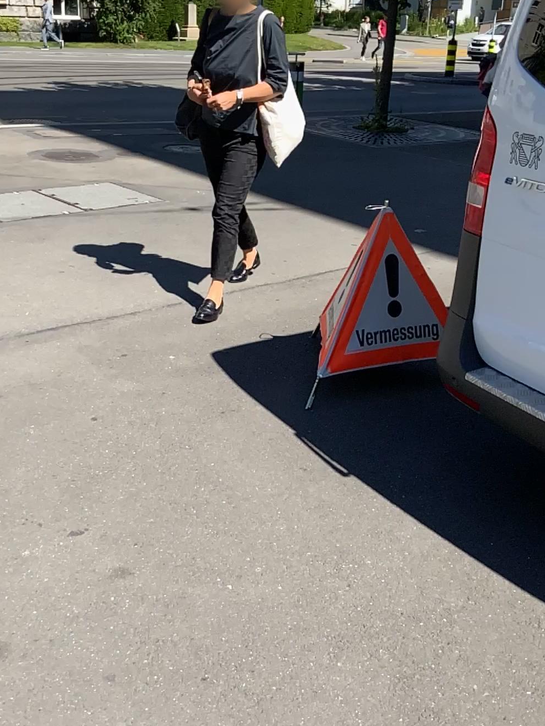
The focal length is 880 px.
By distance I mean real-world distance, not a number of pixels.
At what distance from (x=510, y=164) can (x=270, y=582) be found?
1.27m

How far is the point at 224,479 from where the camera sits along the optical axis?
2.75 m

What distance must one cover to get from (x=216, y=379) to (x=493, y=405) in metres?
1.24

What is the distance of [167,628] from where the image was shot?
207cm

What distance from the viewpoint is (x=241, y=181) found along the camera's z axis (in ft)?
13.5

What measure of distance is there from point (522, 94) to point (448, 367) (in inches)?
31.3

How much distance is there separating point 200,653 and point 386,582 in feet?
1.83

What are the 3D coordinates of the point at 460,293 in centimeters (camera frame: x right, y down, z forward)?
(56, -21, 267)

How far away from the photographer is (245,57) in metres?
4.11

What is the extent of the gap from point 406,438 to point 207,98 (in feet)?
6.42

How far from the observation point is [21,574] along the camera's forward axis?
2.22 meters

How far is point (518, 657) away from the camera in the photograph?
6.77 ft

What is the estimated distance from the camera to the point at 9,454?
278cm

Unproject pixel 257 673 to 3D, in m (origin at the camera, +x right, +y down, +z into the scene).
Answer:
(-0.03, 0.69, 1.95)

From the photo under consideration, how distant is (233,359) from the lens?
3669 mm

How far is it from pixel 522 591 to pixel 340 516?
1.79 ft

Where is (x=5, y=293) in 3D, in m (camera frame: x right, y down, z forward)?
(-1.31, -0.34, 4.27)

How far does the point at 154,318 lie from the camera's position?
13.4ft
